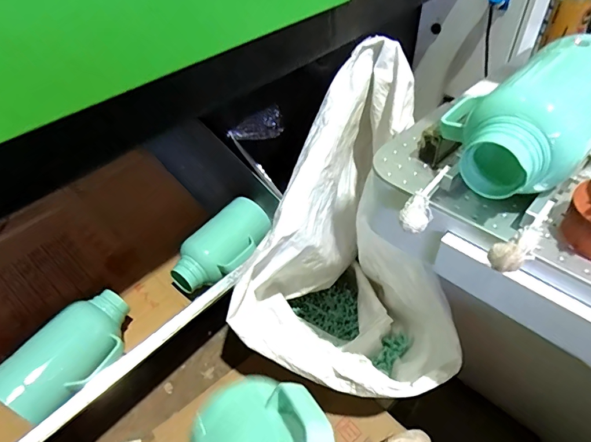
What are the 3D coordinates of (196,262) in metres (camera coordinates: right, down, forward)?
(-0.215, 0.090, 0.886)

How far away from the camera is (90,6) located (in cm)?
29.8

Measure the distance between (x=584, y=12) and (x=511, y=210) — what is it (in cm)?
36.8

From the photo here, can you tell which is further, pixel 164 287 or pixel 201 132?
pixel 201 132

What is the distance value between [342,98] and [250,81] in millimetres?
258

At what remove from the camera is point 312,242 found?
85.5cm

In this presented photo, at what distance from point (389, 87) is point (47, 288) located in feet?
2.878

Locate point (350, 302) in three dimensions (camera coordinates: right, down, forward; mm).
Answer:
(155, 230, 1150)

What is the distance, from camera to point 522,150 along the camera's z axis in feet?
1.388

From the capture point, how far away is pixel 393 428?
2.718 ft

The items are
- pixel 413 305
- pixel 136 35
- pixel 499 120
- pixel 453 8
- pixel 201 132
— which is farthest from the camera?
pixel 453 8

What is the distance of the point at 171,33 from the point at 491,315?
34.77 inches

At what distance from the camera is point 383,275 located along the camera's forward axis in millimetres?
892

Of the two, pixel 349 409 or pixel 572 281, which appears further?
pixel 349 409

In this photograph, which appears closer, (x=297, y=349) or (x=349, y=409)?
(x=297, y=349)

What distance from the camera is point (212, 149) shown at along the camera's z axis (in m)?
1.063

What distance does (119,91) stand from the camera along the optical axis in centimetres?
47.7

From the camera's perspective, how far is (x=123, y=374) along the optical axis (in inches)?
27.49

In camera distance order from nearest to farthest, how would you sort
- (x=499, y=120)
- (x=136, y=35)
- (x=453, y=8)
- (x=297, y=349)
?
(x=136, y=35) → (x=499, y=120) → (x=297, y=349) → (x=453, y=8)

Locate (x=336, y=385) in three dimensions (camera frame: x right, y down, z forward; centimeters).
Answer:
(7.2, 28.6, 70.6)

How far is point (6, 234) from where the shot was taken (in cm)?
88.3

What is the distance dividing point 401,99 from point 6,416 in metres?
1.006

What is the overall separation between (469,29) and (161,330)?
1.225 meters
